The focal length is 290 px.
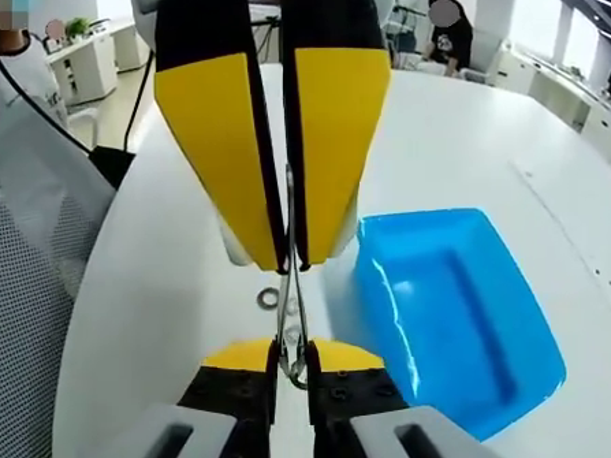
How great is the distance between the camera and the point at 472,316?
0.205 meters

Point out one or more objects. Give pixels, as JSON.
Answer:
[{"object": "tweezers", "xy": [290, 298]}]

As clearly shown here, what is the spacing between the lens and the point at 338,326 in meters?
0.203

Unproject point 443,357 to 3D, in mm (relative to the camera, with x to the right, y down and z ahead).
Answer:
(102, 96, 182)

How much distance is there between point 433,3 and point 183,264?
2256 mm

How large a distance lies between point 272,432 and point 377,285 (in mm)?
117

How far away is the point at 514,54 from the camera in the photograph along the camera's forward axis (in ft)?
7.036

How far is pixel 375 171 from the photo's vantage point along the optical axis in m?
0.336

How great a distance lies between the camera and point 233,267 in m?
0.233

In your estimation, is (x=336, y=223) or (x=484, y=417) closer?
(x=336, y=223)

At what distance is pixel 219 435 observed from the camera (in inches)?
1.99

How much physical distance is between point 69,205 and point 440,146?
0.494 m

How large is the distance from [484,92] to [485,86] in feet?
0.304

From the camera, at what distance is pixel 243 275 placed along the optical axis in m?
0.229

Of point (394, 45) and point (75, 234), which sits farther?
point (394, 45)

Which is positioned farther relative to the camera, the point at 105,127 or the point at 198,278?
the point at 105,127

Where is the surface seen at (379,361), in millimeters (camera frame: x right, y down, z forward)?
(25, 44, 87)

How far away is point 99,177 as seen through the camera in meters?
0.268
